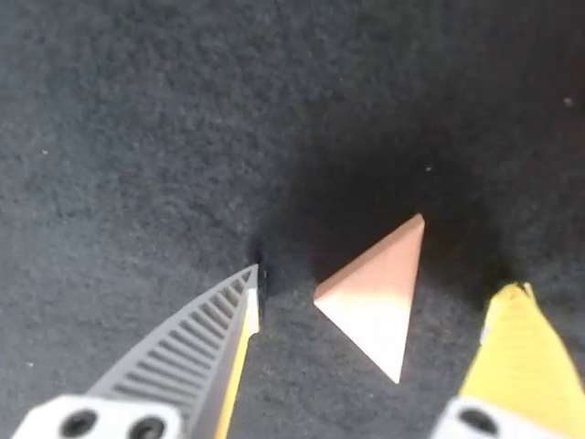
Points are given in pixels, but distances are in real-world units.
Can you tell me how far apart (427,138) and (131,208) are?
0.078 metres

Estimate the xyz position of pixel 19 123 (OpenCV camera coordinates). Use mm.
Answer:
(-68, -23, 108)

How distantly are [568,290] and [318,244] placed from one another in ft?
0.208

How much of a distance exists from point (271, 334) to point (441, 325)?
0.156ft

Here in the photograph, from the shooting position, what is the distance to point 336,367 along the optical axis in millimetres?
125

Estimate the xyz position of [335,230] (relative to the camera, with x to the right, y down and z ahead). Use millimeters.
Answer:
(14, 4, 107)

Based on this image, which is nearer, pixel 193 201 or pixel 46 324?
pixel 193 201

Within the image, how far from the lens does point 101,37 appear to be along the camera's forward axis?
9.6 centimetres

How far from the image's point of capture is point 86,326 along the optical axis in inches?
5.19

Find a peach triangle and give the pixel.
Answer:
(374,291)

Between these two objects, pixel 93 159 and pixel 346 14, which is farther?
pixel 93 159

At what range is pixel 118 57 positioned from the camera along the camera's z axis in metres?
0.097

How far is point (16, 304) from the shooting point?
0.132 meters

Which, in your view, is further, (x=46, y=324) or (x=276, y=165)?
(x=46, y=324)

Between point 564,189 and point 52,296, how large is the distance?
0.143 m

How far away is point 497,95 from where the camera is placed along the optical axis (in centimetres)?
9.0

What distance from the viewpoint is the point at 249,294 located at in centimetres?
10.9

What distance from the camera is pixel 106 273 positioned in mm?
122
